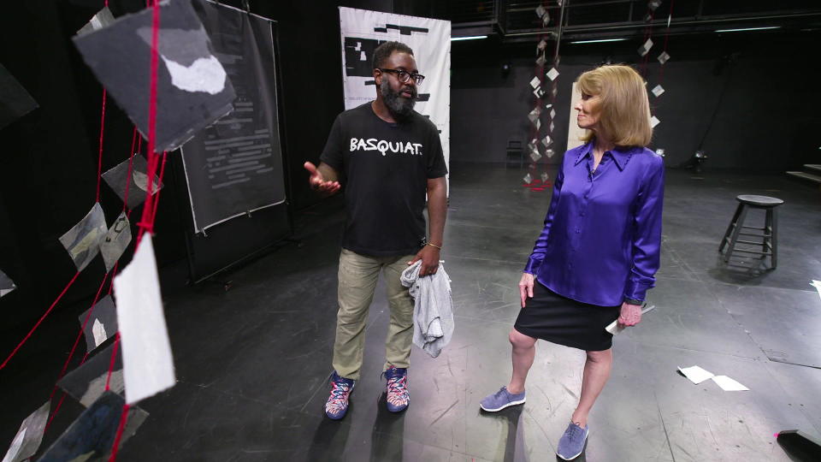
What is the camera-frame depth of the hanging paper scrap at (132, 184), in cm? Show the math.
Edge pixels: (108, 185), (146, 160)
Real span across the line of sight ≈ 11.2 cm
Span in the image = √((146 − 108)² + (185 − 160)²) = 45 px
Focal length ≈ 390 px
Distance from the camera = focal length × real span ÷ span in the image = 390 × 11.2 ÷ 45 = 97.1 cm
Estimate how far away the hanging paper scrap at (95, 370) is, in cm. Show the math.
Edge pixels: (61, 390), (120, 349)
Real span across the line of sight ≈ 12.0 cm
Span in the image = √((120 − 61)² + (390 − 349)²) = 72 px
Distance from the camera = focal length × real span ÷ span in the image = 390 × 12.0 ÷ 72 = 65.0 cm
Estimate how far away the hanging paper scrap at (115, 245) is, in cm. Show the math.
Edge pixels: (123, 212), (107, 271)
Real span across the line of sight ≈ 14.5 cm
Span in the image = √((123 − 107)² + (271 − 212)²) = 61 px
Distance from the camera = focal length × real span ÷ span in the image = 390 × 14.5 ÷ 61 = 92.7 cm
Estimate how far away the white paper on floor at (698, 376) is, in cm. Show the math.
Edge pixels: (677, 368), (714, 376)
Real span across the line of sight ≈ 19.1 cm
Span in the image = √((714 − 677)² + (376 − 368)²) = 38 px
Distance from the camera = focal length × real span ÷ span in the image = 390 × 19.1 ÷ 38 = 196.0 cm
